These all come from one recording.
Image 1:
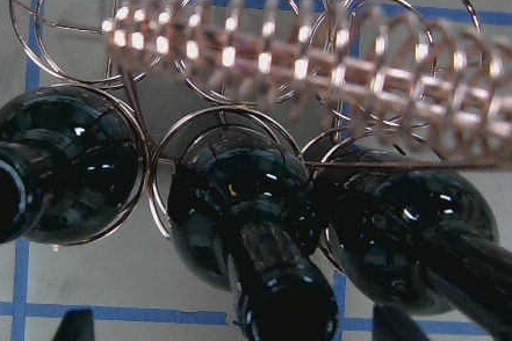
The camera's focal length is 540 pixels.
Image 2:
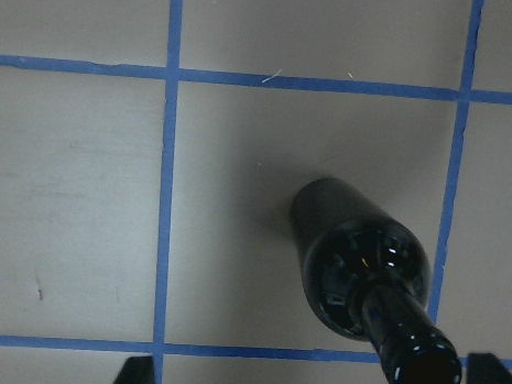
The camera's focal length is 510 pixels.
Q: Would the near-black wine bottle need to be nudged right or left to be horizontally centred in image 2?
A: Left.
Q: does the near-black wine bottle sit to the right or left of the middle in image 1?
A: Left.
